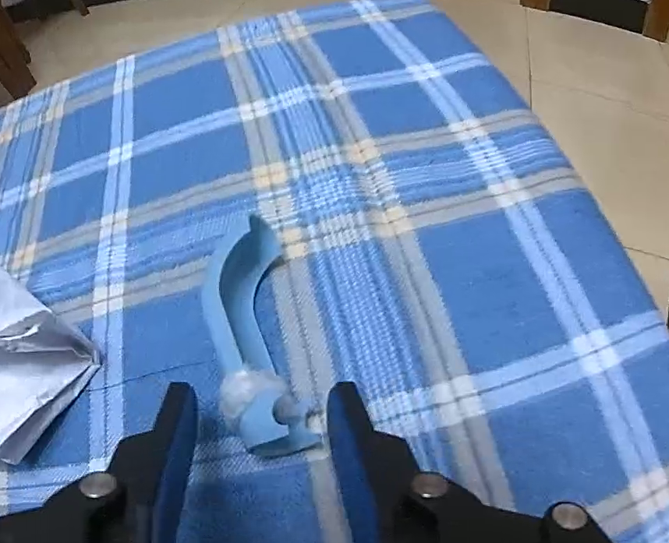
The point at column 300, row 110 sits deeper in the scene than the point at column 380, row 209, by 3.7 cm.
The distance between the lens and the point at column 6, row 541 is 5.6 cm.
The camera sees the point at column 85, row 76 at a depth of 25.9 cm.
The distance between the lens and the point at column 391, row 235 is 16.2 cm.
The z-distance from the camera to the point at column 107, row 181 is 19.6 cm.
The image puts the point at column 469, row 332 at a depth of 13.9 cm.
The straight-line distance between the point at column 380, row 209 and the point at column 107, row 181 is 12.2 cm.
